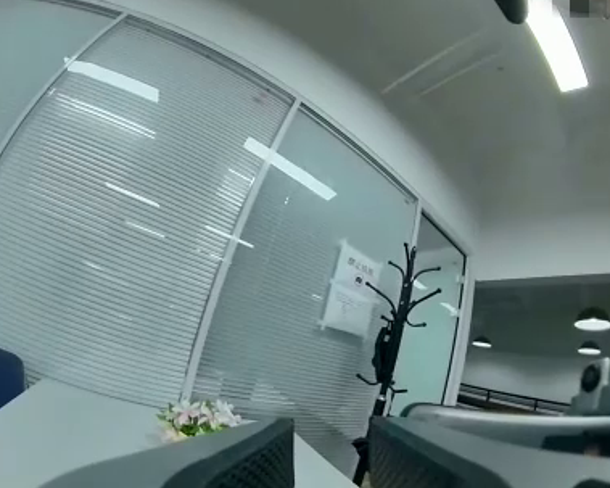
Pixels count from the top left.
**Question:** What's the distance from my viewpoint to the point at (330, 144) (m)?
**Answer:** 1.397 m

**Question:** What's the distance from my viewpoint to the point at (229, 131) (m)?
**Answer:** 1.102 m

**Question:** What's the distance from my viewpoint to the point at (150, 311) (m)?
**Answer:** 0.792 m

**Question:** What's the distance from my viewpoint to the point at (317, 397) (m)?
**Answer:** 1.023 m

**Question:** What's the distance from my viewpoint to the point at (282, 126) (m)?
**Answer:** 1.239 m

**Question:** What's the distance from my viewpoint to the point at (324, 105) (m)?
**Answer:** 1.444 m

